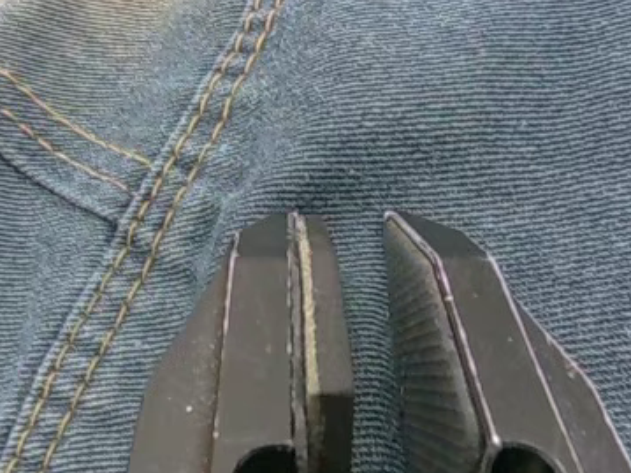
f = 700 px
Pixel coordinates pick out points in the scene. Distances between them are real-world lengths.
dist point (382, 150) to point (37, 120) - 60 mm
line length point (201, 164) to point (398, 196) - 32 mm
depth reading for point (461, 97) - 102 mm
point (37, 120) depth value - 117 mm
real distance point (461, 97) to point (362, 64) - 16 mm
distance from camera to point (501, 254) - 95 mm
